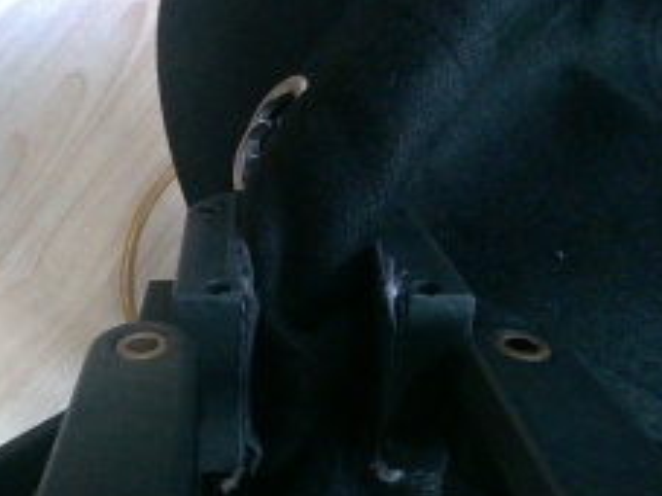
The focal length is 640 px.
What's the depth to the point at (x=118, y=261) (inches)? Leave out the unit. 12.2
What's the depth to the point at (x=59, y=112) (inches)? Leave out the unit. 11.5
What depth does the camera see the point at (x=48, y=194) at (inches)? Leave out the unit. 11.5
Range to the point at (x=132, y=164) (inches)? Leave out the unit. 12.2
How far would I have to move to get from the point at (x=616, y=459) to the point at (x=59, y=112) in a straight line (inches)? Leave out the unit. 11.5
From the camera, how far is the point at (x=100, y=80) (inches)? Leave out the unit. 11.9
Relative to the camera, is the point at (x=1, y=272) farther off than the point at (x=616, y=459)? Yes.
